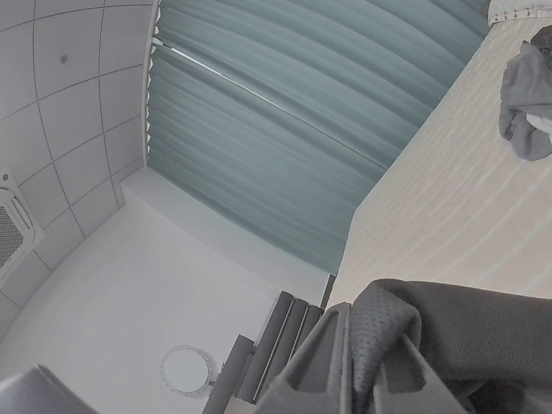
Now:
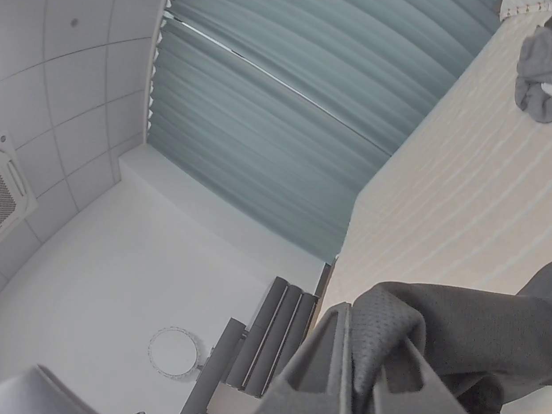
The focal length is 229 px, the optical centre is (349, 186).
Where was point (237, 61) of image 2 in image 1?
[227, 84]
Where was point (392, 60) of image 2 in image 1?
[380, 74]
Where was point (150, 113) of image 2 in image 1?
[148, 137]
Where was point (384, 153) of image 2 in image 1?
[379, 166]
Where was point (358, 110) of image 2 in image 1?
[350, 125]
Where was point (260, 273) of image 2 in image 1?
[265, 289]
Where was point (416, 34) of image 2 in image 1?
[403, 45]
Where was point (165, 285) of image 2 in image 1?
[174, 305]
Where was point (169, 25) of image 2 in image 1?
[159, 51]
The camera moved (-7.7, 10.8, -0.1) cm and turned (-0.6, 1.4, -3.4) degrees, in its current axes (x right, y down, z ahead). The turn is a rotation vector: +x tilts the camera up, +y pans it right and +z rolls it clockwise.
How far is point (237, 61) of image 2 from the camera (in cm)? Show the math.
In image 1: (227, 84)
Lens distortion: too large to triangulate
Depth by eye: about 167.0 cm
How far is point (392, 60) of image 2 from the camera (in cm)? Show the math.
In image 1: (380, 74)
Lens distortion: too large to triangulate
Depth by eye: about 148.6 cm
